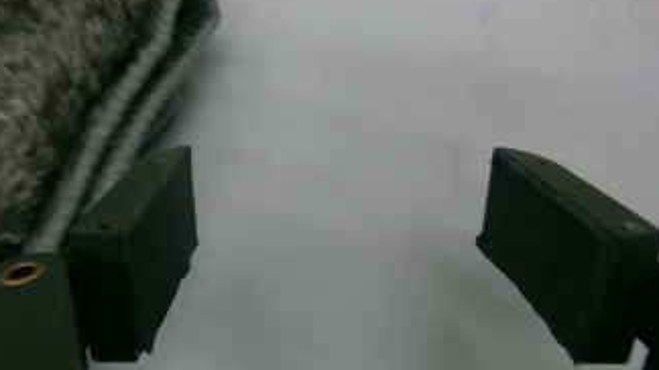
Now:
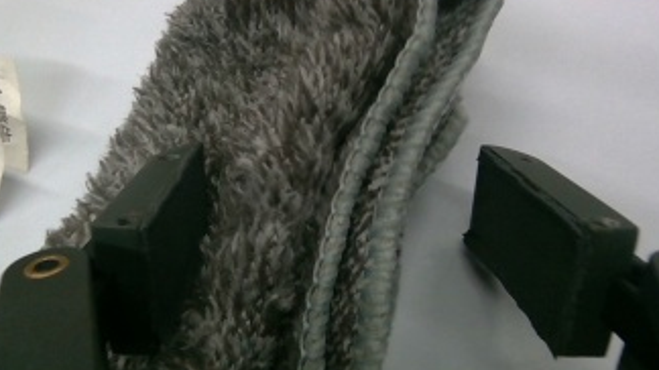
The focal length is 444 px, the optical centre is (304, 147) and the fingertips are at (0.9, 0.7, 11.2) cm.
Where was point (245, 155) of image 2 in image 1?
[0, 110]
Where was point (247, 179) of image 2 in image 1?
[1, 131]
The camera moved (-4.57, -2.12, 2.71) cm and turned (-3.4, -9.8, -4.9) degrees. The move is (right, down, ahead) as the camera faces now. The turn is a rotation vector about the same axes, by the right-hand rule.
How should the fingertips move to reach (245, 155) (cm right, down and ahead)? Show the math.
Same point in image 1: (0, 110)
Lens distortion: small
With the camera's turn undone = (0, 110) rotated by (3.4, 9.8, 4.9) degrees = (104, 67)
Parallax in x = 104 - 245 = -141 px
Pixels from centre = 104 - 304 = -200 px
Depth = (focal length · move right - pixels from centre · move ahead) / parallax = (444 · (-4.57) - (-200) · 2.71) / (-141) = (-2029.08 - (-542)) / (-141) = -1487.08 / (-141) = 10.5 cm
Right of the camera = (x - centre x) · depth / focal length = (245 - 304) · 10.5 / 444 = -1.4 cm
Down from the camera = (y - centre y) · depth / focal length = (155 - 147) · 10.5 / 444 = 0.2 cm
From the fingertips = (right, down, depth) - fingertips = (-1.4, 0.2, 10.5) - (0.9, 0.7, 11.2) = (-2.3, -0.5, -0.7) cm
Would the fingertips close on that exact spot? maybe
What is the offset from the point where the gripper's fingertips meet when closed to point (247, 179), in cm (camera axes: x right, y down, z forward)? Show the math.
Same point in image 1: (1, 131)
Lens distortion: small
With the camera's turn undone = (1, 131) rotated by (3.4, 9.8, 4.9) degrees = (104, 87)
Parallax in x = 104 - 247 = -143 px
Pixels from centre = 104 - 304 = -200 px
Depth = (focal length · move right - pixels from centre · move ahead) / parallax = (444 · (-4.57) - (-200) · 2.71) / (-143) = (-2029.08 - (-542)) / (-143) = -1487.08 / (-143) = 10.4 cm
Right of the camera = (x - centre x) · depth / focal length = (247 - 304) · 10.4 / 444 = -1.3 cm
Down from the camera = (y - centre y) · depth / focal length = (179 - 147) · 10.4 / 444 = 0.7 cm
From the fingertips = (right, down, depth) - fingertips = (-1.3, 0.7, 10.4) - (0.9, 0.7, 11.2) = (-2.2, 0.0, -0.8) cm
Would the fingertips close on that exact spot? maybe
